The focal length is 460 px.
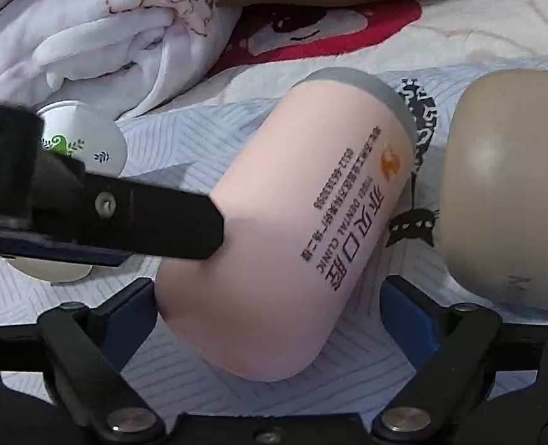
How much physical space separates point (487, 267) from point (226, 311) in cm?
7.7

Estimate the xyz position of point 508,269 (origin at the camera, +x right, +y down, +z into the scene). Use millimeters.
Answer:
(68, 15, 123)

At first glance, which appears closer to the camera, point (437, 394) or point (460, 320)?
point (437, 394)

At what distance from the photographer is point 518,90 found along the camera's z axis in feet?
0.385

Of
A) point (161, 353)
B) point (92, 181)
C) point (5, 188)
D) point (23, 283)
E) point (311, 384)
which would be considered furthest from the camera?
point (23, 283)

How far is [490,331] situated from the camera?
8.5 centimetres

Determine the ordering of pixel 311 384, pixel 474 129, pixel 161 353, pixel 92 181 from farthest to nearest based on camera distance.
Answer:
pixel 161 353, pixel 311 384, pixel 474 129, pixel 92 181

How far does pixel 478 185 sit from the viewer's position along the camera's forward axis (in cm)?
11.9

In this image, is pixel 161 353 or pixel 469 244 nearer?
pixel 469 244

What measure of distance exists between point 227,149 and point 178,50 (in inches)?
4.17

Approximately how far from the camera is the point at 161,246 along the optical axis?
0.367ft

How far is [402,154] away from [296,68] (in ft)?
0.683

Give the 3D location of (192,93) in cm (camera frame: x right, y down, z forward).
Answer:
(-6.4, -10.1, 35.3)

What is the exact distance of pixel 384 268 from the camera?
0.582 feet

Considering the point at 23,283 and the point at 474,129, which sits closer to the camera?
the point at 474,129

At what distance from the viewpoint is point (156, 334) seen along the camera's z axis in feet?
0.619

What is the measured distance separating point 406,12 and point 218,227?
1.071 ft

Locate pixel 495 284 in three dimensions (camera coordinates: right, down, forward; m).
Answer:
(0.067, 0.020, 0.129)

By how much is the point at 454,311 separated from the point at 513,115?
0.059 m

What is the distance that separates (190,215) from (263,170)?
3.4 cm

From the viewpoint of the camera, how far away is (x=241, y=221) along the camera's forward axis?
5.22 inches

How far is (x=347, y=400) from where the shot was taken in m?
0.146

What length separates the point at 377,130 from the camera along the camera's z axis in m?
0.152
